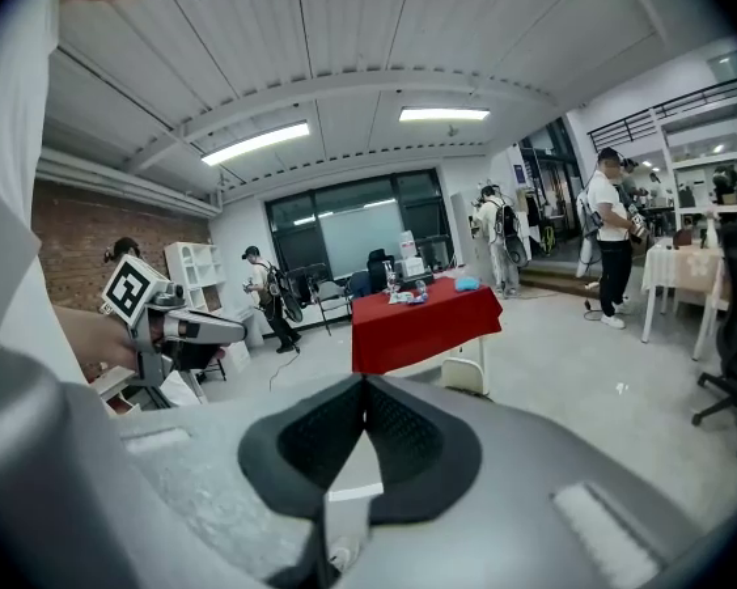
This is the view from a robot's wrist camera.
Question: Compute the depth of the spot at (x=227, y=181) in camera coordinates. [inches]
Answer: Around 102.4 inches.

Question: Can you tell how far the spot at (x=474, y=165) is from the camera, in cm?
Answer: 341.1 centimeters from the camera.

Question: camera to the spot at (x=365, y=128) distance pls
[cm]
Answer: It's roughly 227.6 centimeters from the lens.

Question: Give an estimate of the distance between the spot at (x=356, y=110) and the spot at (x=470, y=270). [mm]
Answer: I get 3191 millimeters.

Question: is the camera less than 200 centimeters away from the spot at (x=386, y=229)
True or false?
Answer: false

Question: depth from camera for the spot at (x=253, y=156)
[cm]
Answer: I'd estimate 220.3 centimeters.

